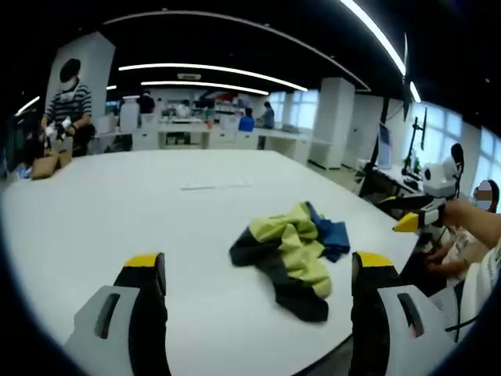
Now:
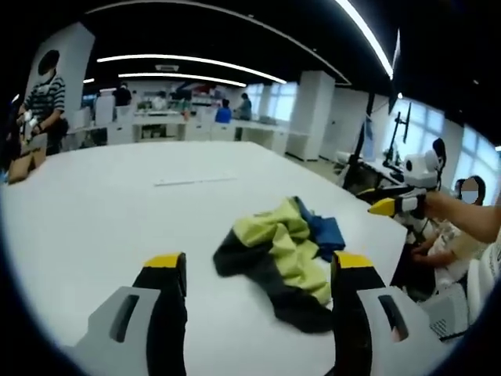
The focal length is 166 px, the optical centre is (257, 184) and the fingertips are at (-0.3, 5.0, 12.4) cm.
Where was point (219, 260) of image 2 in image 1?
[235, 253]
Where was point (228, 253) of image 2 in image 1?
[243, 247]
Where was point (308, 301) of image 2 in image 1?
[307, 292]
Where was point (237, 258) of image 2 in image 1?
[250, 252]
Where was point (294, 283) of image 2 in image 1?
[296, 275]
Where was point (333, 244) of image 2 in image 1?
[339, 245]
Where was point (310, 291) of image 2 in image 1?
[310, 284]
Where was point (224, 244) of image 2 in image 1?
[240, 239]
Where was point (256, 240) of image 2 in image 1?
[267, 237]
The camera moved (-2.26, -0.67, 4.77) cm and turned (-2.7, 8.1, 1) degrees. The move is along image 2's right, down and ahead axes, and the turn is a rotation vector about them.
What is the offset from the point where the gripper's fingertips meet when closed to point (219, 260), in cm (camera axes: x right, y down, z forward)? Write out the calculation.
Same point in image 1: (235, 253)
Lens distortion: too large to triangulate
Depth: about 25.9 cm
Right of the camera: about -6.5 cm
Down from the camera: about 13.0 cm
Offset = (right, down, depth) - fingertips = (-6.5, 13.0, 25.9) - (-0.3, 5.0, 12.4) = (-6.2, 8.0, 13.5) cm
Between the fingers? no
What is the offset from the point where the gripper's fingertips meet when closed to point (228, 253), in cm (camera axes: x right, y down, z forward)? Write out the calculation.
Same point in image 1: (243, 247)
Lens distortion: too large to triangulate
Depth: about 26.5 cm
Right of the camera: about -4.9 cm
Down from the camera: about 11.7 cm
Offset = (right, down, depth) - fingertips = (-4.9, 11.7, 26.5) - (-0.3, 5.0, 12.4) = (-4.6, 6.7, 14.1) cm
Between the fingers? no
